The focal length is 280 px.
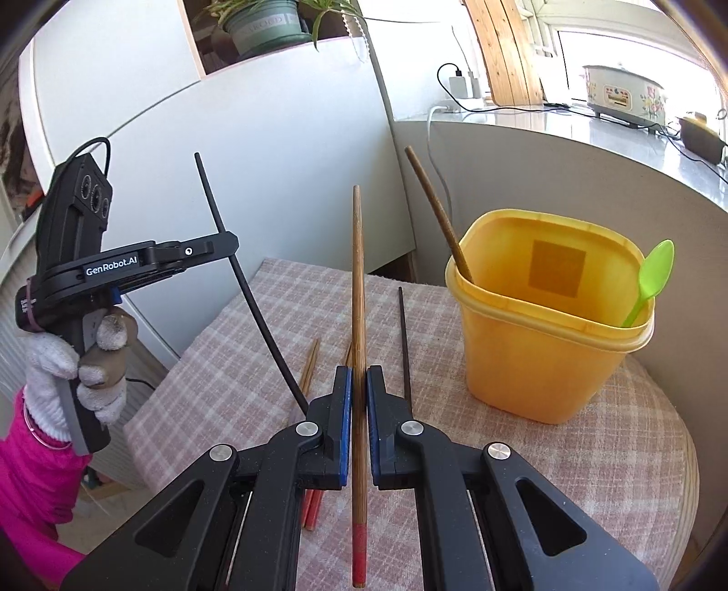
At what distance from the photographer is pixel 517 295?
0.23m

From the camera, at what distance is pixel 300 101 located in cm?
38.5

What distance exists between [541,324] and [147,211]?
535 millimetres

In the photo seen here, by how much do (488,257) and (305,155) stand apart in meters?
0.38

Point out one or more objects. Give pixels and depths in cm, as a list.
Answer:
- cloth (228, 364): 34.3 cm
- tub (546, 346): 12.6 cm

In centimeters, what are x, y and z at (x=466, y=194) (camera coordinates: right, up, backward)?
(17.6, 17.6, -41.1)

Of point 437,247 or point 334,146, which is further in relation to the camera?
point 437,247

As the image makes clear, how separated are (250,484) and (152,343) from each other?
567 millimetres

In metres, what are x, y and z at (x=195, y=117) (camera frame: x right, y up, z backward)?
(-0.261, 0.296, -0.319)

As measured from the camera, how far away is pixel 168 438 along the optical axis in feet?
0.87

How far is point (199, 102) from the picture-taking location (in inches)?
12.11

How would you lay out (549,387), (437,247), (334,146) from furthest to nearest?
(437,247), (334,146), (549,387)

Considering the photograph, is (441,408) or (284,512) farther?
(441,408)

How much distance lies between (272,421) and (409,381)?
0.486 feet

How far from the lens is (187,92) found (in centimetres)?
28.6

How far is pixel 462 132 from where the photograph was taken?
1.125 feet

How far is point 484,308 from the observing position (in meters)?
0.14

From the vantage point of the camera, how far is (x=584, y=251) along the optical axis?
167mm
